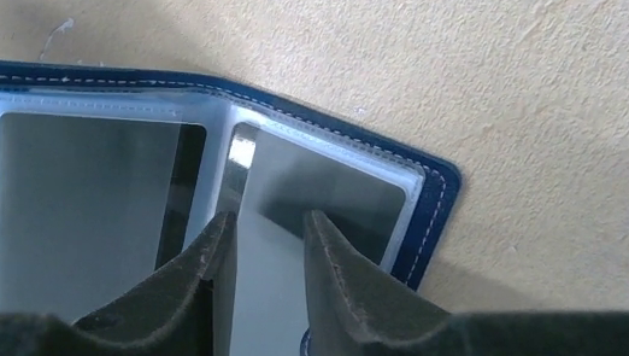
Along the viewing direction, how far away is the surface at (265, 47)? Approximately 0.148 meters
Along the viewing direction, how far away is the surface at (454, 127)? Approximately 0.136 meters
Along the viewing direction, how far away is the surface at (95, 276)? Approximately 0.160 meters
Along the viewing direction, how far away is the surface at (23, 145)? Approximately 0.130 meters
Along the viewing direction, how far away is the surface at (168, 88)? Approximately 0.150 meters
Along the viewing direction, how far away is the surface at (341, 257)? Approximately 0.106 meters
